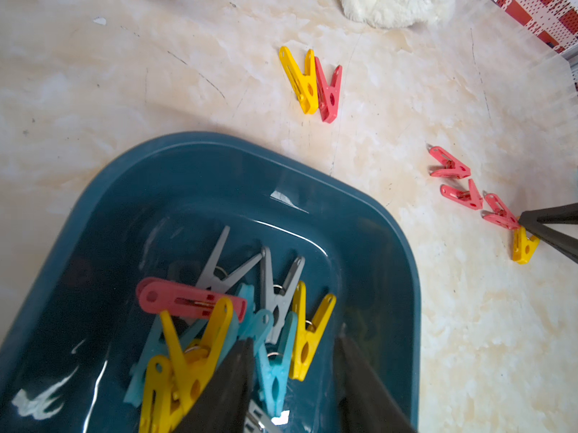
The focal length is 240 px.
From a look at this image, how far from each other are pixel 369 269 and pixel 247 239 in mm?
84

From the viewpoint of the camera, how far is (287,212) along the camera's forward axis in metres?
0.16

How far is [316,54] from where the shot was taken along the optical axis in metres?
0.23

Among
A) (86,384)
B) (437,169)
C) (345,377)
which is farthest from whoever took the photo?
(437,169)

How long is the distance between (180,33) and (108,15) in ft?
0.14

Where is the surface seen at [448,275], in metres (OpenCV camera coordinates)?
(0.160, 0.055, 0.242)

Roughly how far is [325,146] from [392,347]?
5.85 inches

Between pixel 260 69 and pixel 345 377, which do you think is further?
pixel 260 69

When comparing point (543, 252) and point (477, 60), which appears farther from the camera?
point (477, 60)

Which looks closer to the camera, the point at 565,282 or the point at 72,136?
the point at 72,136

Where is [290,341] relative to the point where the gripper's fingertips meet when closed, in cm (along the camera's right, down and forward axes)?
(0.0, 2.4, 5.8)

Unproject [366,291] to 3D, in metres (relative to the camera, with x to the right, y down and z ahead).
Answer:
(0.053, 0.048, 0.165)

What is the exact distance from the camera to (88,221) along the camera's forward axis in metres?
0.08

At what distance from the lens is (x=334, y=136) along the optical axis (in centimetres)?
21.7

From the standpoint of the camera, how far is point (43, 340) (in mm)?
79

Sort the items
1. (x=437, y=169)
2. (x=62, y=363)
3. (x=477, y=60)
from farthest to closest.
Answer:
(x=477, y=60) → (x=437, y=169) → (x=62, y=363)

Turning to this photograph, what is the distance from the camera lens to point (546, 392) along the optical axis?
26.8 cm

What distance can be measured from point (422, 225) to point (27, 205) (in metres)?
0.29

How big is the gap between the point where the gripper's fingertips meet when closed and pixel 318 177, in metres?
0.07

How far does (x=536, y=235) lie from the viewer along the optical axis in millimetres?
278

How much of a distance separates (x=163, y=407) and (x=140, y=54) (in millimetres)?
196

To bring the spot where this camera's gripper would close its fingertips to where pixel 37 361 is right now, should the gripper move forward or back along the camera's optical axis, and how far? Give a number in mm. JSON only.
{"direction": "back", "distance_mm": 17}

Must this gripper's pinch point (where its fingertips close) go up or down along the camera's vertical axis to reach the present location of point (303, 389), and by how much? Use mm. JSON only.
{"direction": "down", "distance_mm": 58}

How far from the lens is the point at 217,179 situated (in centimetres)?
13.6

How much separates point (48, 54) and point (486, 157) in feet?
1.42

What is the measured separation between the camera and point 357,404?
2.52 inches

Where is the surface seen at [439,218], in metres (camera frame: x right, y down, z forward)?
(0.158, 0.002, 0.252)
